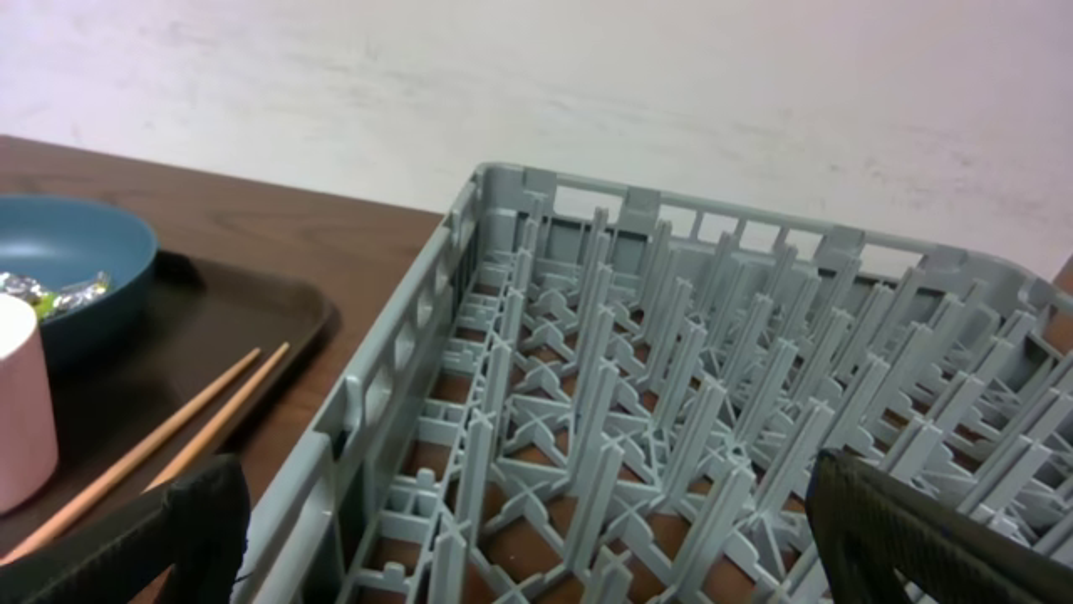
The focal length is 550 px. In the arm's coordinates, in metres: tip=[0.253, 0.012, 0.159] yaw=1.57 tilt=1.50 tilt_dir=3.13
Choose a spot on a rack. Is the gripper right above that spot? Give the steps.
Rack: pixel (671, 401)
Spot straight below the gripper: below the picture
Error right in the picture ≈ 0.103 m
Error up in the picture ≈ 0.201 m
Picture right, in the arm's axes = (cos(yaw), sin(yaw)) = (cos(1.57), sin(1.57)) = (0.001, 1.000)
Picture up, in the arm's axes = (-sin(yaw), cos(yaw)) = (-1.000, 0.001)
Move = error right × picture right + error up × picture up = 0.103 × (0.001, 1.000) + 0.201 × (-1.000, 0.001) = (-0.201, 0.103) m
New position = tip + move = (0.253, 0.012) + (-0.201, 0.103) = (0.052, 0.115) m
Length of the move = √((-0.201)² + 0.103²) = 0.226 m
Lined up (within 0.02 m)? 0.226 ≥ 0.02, so no
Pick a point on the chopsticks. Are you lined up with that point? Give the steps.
Chopsticks: pixel (156, 437)
Spot straight below the gripper: below the picture
Error right in the picture ≈ -0.182 m
Error up in the picture ≈ 0.149 m
Picture right, in the arm's axes = (cos(yaw), sin(yaw)) = (cos(1.57), sin(1.57)) = (0.001, 1.000)
Picture up, in the arm's axes = (-sin(yaw), cos(yaw)) = (-1.000, 0.001)
Move = error right × picture right + error up × picture up = -0.182 × (0.001, 1.000) + 0.149 × (-1.000, 0.001) = (-0.149, -0.182) m
New position = tip + move = (0.253, 0.012) + (-0.149, -0.182) = (0.104, -0.170) m
Length of the move = √((-0.149)² + (-0.182)²) = 0.235 m
Lined up (within 0.02 m)? 0.235 ≥ 0.02, so no
